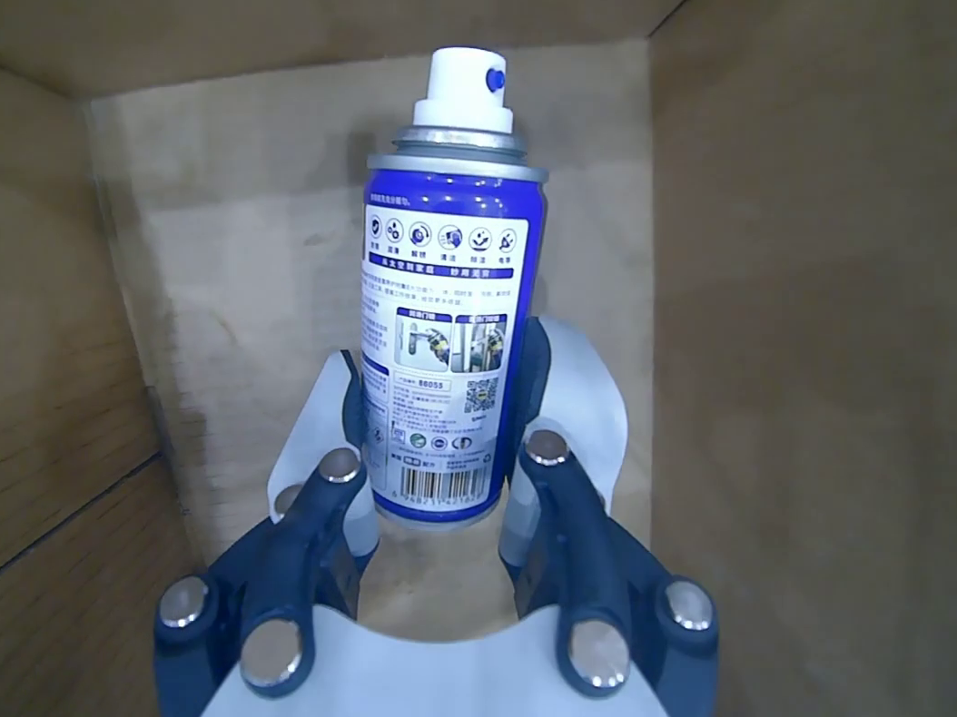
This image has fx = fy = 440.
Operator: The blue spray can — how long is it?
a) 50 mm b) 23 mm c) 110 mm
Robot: c)
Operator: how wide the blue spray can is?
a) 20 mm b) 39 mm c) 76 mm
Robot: b)
